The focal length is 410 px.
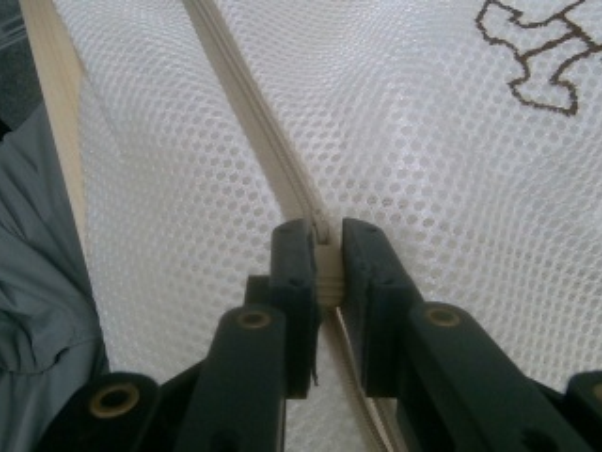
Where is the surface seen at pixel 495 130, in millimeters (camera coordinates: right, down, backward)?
(63, -31, -134)

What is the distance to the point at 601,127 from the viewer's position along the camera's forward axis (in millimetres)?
133

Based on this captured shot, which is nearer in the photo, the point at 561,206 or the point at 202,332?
the point at 202,332

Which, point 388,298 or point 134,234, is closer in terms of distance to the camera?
point 388,298

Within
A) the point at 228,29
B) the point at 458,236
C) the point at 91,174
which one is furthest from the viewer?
the point at 228,29

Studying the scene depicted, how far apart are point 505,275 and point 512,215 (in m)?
0.02

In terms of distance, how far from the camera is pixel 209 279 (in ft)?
0.36

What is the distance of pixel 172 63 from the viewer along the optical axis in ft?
0.47

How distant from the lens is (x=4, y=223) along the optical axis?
0.837 ft

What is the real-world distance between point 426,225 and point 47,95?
8.54 inches

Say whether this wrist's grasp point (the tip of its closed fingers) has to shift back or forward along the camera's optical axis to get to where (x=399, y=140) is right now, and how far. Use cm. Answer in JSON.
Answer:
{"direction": "forward", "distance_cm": 2.0}

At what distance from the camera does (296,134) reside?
132 millimetres

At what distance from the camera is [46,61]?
0.749ft

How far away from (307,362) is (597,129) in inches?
4.87

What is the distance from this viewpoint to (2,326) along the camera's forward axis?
24.1cm

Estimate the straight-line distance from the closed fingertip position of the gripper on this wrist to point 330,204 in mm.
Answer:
13

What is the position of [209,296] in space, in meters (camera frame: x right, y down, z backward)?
(-0.024, 0.019, -0.107)

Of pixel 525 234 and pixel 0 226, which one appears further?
pixel 0 226

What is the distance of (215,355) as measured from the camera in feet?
0.20

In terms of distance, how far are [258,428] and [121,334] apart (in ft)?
0.31

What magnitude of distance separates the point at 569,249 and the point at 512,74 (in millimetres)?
61

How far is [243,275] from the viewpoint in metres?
0.10

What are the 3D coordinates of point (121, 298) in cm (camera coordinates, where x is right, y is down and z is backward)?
(-5.7, 2.3, -12.8)

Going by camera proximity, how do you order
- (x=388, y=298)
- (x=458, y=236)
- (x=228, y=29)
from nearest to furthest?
(x=388, y=298)
(x=458, y=236)
(x=228, y=29)

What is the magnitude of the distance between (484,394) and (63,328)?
24.6 cm

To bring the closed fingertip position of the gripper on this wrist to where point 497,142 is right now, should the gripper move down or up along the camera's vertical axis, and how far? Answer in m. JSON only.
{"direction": "up", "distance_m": 0.034}

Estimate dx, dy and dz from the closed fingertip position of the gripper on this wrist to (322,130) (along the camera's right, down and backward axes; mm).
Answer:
(2, -37, -18)
